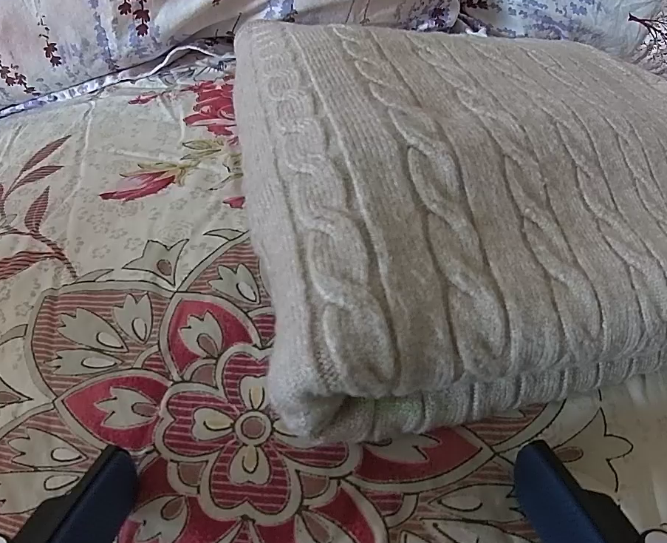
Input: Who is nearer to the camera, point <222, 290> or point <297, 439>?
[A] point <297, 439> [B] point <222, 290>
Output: [A] point <297, 439>
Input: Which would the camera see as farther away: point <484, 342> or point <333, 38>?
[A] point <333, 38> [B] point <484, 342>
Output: [A] point <333, 38>
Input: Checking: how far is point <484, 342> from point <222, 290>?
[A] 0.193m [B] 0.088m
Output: [B] 0.088m
